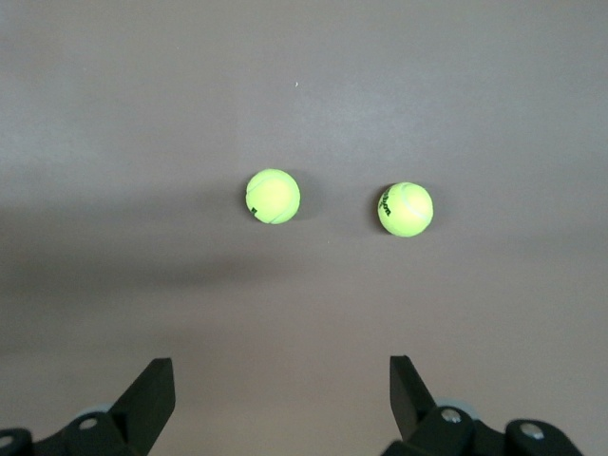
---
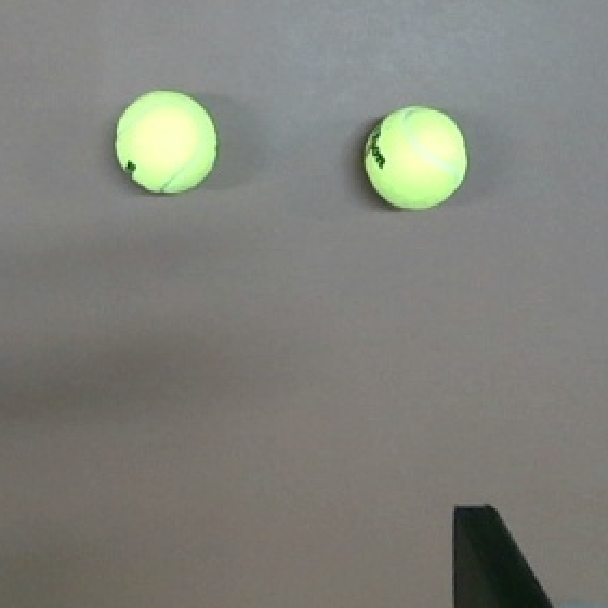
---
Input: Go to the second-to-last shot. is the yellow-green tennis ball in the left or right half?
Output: right
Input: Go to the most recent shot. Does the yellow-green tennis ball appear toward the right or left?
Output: left
